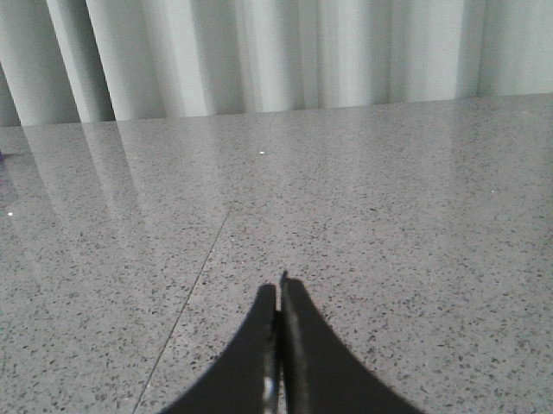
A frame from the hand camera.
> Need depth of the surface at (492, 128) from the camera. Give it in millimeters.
about 513 mm
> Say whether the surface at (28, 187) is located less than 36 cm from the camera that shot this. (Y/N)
N
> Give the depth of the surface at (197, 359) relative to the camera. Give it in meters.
about 0.22 m
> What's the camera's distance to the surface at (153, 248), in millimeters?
about 327 mm
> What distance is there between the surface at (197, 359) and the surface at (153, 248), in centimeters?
about 13 cm
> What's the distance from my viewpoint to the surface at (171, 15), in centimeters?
about 66 cm
